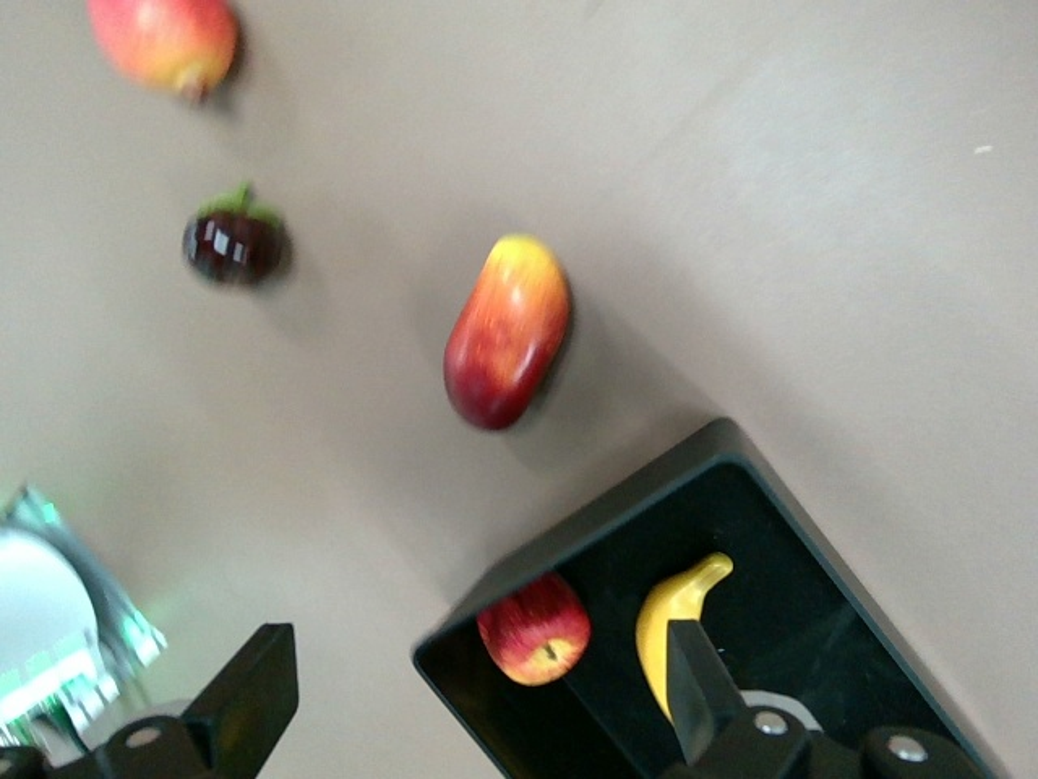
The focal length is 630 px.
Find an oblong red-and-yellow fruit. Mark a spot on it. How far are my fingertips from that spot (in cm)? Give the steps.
Where the fingertips would meet: pixel (484, 634), depth ≈ 16.4 cm
Oblong red-and-yellow fruit: pixel (510, 330), depth ≈ 36.1 cm
Ahead = object depth - fingertip depth = 36.1 - 16.4 = 19.7 cm
Right of the fingertips ≈ 0.2 cm
Down from the fingertips ≈ -10.0 cm
Distance = sqrt(ahead^2 + right^2 + down^2) = sqrt(19.7^2 + 0.2^2 + (-10.0)^2) = 22.1 cm
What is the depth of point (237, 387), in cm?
50.0
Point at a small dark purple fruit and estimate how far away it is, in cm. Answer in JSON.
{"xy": [237, 247], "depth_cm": 41.4}
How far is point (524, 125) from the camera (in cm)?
38.1
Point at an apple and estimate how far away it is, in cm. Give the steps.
Position in the image: (532, 628)
Edges: (494, 660), (583, 607)
Apparent size = sqrt((583 - 494)^2 + (660 - 607)^2) = 104 px
Physical size ≈ 6.8 cm
Depth = focal length * physical size / apparent size = 630 * 6.8 / 104 = 41.2 cm
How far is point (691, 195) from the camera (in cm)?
36.6
